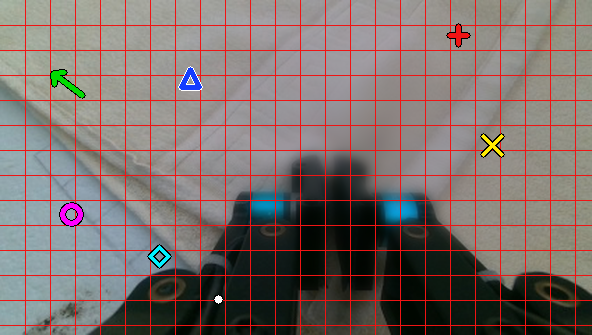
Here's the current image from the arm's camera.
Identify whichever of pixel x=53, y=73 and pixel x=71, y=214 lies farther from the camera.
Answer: pixel x=53, y=73
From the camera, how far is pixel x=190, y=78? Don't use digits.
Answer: one hundred fifty-two millimetres
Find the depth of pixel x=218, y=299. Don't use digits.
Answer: fifty-nine millimetres
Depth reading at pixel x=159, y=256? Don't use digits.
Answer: one hundred nine millimetres
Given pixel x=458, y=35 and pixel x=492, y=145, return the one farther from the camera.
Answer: pixel x=458, y=35
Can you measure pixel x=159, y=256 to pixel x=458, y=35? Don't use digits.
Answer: one hundred eighty-three millimetres
